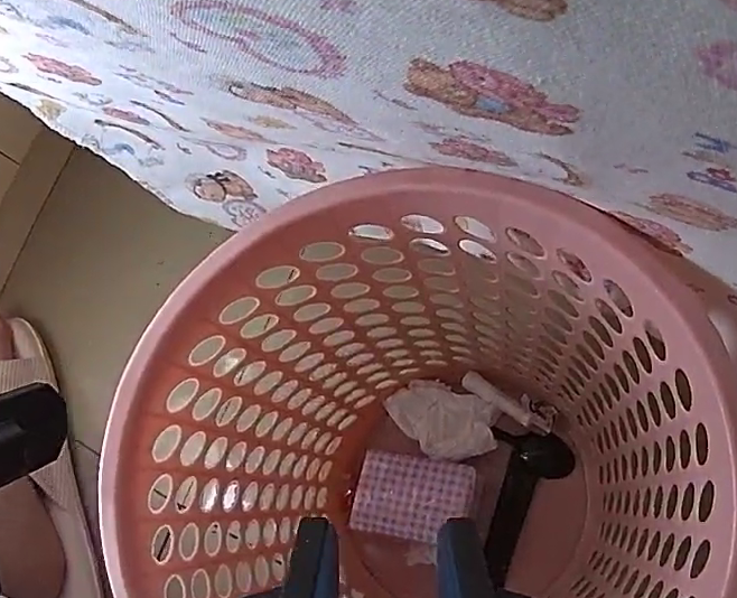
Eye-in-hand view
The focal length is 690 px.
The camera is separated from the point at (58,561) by 17.6 inches.
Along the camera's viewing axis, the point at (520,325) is 13.5 inches out.
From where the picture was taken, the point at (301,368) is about 13.8 inches away.
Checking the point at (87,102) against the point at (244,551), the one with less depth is the point at (87,102).
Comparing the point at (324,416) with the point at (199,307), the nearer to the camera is the point at (199,307).
